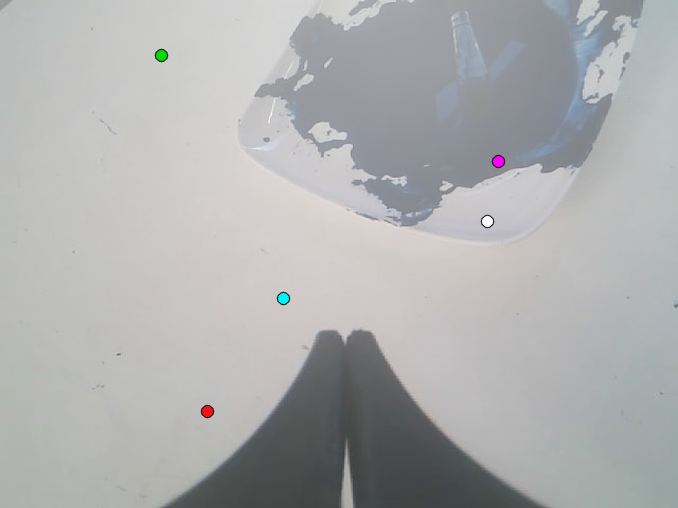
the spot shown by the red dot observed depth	322 millimeters
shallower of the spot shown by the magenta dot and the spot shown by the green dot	the spot shown by the magenta dot
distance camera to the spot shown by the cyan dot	340 millimeters
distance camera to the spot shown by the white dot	317 millimeters
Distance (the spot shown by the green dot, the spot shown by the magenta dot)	308 millimeters
